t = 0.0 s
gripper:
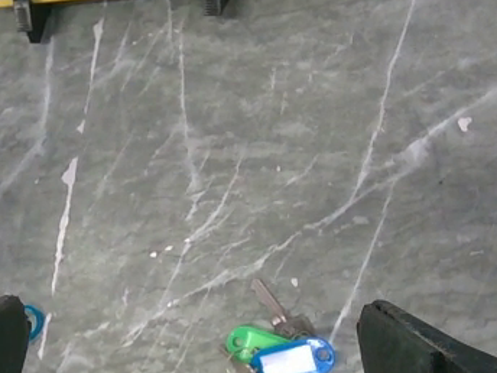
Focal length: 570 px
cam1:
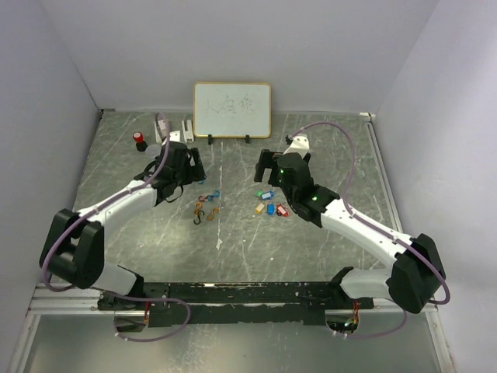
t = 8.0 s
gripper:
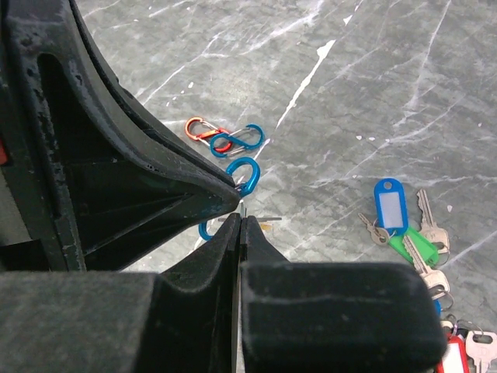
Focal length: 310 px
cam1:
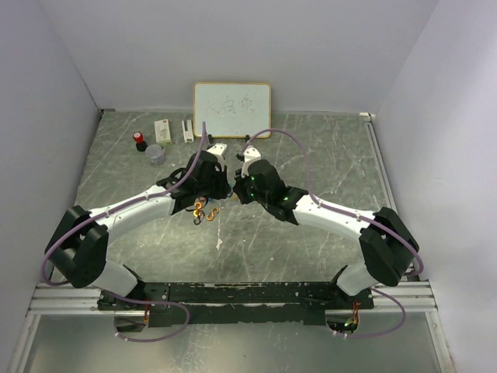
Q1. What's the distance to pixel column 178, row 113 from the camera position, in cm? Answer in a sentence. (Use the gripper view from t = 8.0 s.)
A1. The camera is separated from pixel column 178, row 113 by 31 centimeters.

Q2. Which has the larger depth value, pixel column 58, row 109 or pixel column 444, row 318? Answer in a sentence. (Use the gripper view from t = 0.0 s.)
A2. For pixel column 58, row 109 versus pixel column 444, row 318, the deeper object is pixel column 58, row 109.

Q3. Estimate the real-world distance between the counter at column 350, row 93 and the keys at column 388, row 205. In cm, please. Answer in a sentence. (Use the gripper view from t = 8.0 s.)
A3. Taking depth into account, the counter at column 350, row 93 and the keys at column 388, row 205 are 11 centimeters apart.

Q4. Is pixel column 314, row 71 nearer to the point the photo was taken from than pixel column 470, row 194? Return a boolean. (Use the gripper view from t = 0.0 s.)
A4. false

